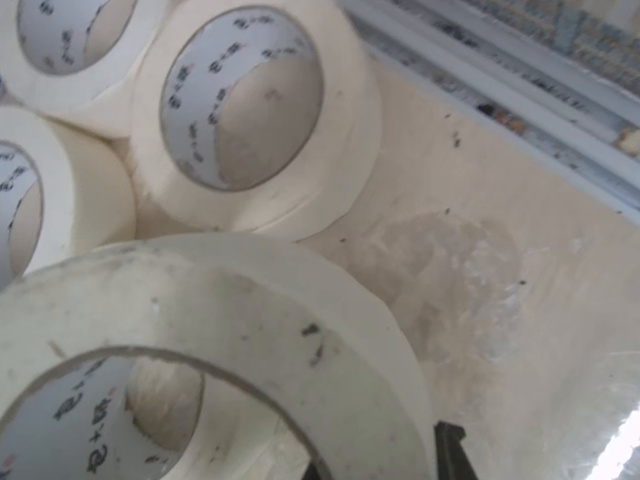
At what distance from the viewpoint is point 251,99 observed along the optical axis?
220 mm

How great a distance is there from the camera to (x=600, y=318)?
0.139 meters

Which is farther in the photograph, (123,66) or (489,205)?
(123,66)

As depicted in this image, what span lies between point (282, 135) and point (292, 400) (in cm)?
16.2

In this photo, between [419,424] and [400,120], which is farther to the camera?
[400,120]

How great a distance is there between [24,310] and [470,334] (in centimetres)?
14.6

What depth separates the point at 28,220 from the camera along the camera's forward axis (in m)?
0.275

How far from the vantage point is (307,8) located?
0.169 m

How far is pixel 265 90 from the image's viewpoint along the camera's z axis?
21.7cm

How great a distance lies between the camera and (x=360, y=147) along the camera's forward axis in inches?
6.38

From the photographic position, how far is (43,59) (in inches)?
9.60

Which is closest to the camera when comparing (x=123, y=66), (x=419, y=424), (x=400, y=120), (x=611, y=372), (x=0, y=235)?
(x=419, y=424)

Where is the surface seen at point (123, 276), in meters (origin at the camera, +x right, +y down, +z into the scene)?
(-0.033, 0.006, 0.074)

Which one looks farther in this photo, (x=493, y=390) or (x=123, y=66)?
(x=123, y=66)

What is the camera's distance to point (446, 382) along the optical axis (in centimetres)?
16.2

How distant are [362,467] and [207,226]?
128mm

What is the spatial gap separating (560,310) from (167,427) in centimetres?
20.1

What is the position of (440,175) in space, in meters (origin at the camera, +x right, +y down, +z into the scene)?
(0.057, -0.028, 0.173)

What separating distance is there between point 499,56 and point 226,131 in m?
0.168

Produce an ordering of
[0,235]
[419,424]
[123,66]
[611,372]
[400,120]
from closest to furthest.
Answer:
[419,424] < [611,372] < [400,120] < [123,66] < [0,235]

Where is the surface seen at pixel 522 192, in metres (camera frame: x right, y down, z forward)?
(0.090, -0.020, 0.157)

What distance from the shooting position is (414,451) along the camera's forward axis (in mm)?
66

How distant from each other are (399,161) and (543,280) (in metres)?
0.083
